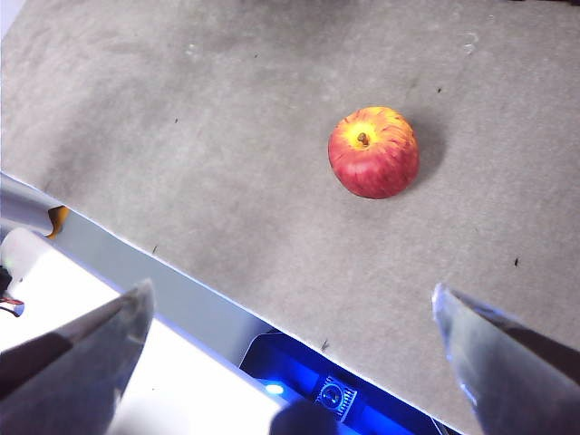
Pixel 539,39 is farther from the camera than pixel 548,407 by 10.6 inches.
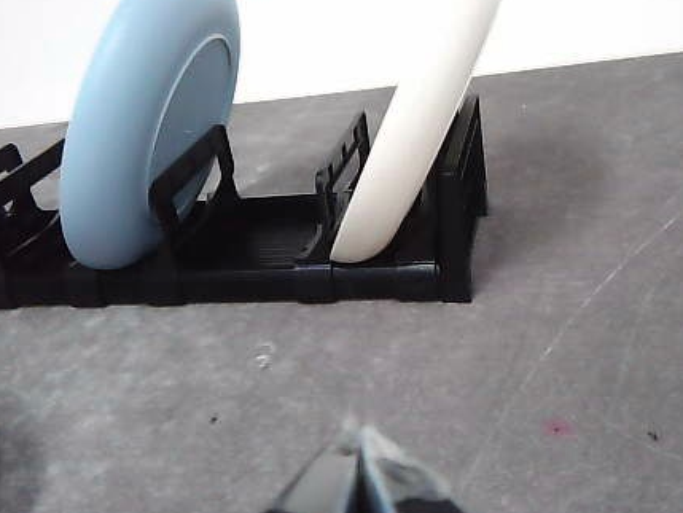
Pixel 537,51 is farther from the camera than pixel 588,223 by 11.5 inches.
